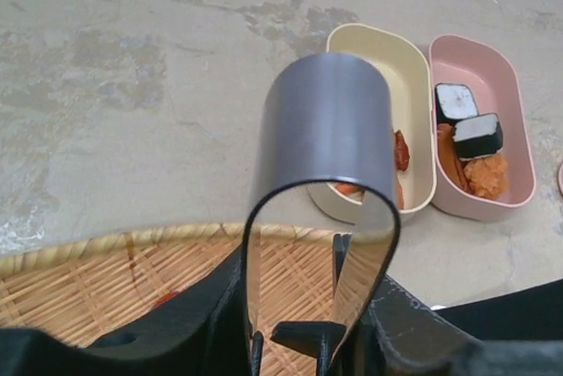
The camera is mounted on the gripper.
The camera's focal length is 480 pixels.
Input: Locate the woven basket at column 108, row 282 first; is the pink lunch box at column 517, row 115 on its left or right side in the image?
Output: Right.
Input: Toward which side edge of the image should the yellow lunch box at column 412, row 93 be moved to line up with the gripper?
Output: Left.
Input: Camera-relative depth: does the woven basket at column 108, row 282 move closer or farther to get to the yellow lunch box at column 412, row 93?
Output: Farther.
Input: Measured from the camera, is the pink lunch box at column 517, row 115 farther or closer than the woven basket at column 108, row 282?
Output: Farther.
